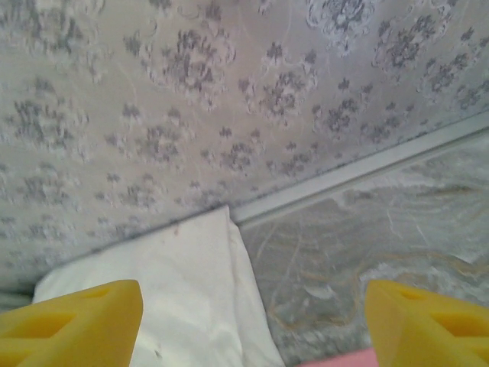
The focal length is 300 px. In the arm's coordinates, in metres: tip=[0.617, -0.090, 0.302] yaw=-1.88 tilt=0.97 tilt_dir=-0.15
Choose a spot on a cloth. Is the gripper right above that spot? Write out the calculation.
Cloth: at (204, 319)
Spot straight below the gripper: (309, 332)
Offset right in the picture ≈ -0.111 m
Offset up in the picture ≈ 0.014 m
Picture right, in the arm's axes = (cos(yaw), sin(yaw)) = (cos(-1.88), sin(-1.88)) = (-0.304, -0.953)
Picture up, in the arm's axes = (-sin(yaw), cos(yaw)) = (0.953, -0.304)
Move = offset right × picture right + offset up × picture up = -0.111 × (-0.304, -0.953) + 0.014 × (0.953, -0.304) = (0.047, 0.102) m
Goal = tip + move = (0.617, -0.090) + (0.047, 0.102) = (0.664, 0.012) m
Length of the move = √(0.047² + 0.102²) = 0.112 m
Lined up (within 0.02 m)? 0.112 ≥ 0.02, so no
